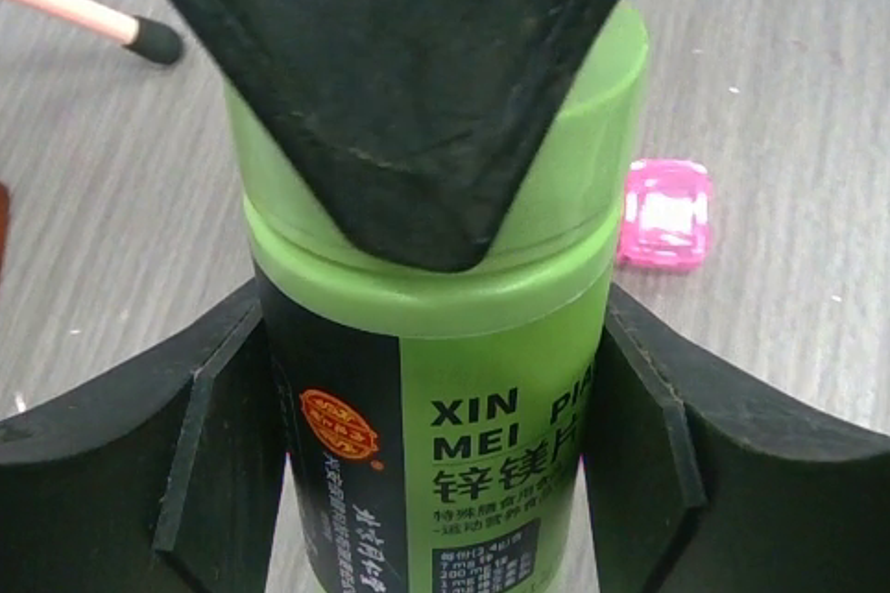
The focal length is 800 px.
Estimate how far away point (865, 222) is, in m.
0.30
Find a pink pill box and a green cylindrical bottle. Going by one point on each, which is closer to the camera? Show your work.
Pink pill box: pixel (667, 237), depth ≈ 29.0 cm
Green cylindrical bottle: pixel (432, 363), depth ≈ 9.4 cm
Depths: 9.4 < 29.0
Answer: green cylindrical bottle
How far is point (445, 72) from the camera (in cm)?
6.3
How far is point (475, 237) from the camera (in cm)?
7.7
